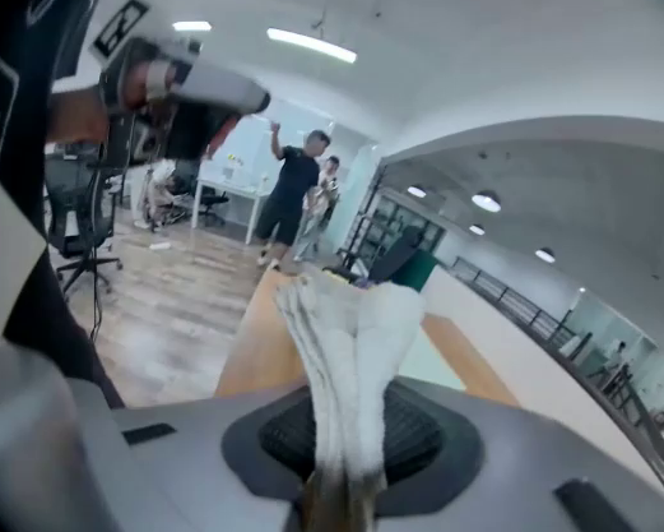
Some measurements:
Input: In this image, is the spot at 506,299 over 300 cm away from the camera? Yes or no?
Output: yes
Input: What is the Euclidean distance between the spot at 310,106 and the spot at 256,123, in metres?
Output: It's about 0.927 m.
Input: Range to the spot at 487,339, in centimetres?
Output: 70.9 cm, roughly.
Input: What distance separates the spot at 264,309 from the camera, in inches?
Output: Somewhere near 21.4 in.
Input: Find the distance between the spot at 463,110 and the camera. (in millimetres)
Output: Somewhere near 1312 mm.
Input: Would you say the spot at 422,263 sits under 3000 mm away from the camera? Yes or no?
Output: yes
